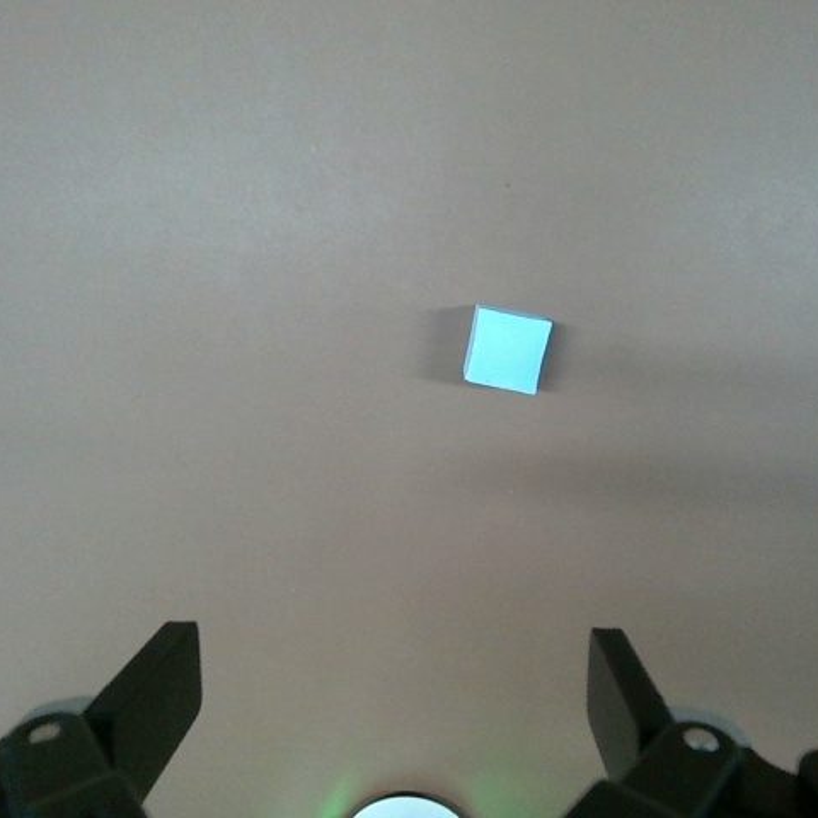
[request] How wide is the blue block at (508, 341), so I know how far to open the claw (mm)? Digits only.
[reply] 60
